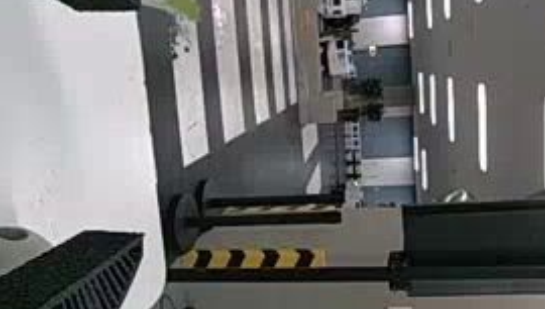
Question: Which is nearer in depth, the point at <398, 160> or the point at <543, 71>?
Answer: The point at <543, 71>.

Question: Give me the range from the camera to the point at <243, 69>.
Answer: 3.78 m.

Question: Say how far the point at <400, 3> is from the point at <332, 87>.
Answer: 4.62 m.

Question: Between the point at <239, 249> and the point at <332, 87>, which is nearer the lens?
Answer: The point at <239, 249>.

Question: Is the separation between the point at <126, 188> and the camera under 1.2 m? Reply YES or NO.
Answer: YES.

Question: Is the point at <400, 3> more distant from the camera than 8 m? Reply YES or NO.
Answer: YES.

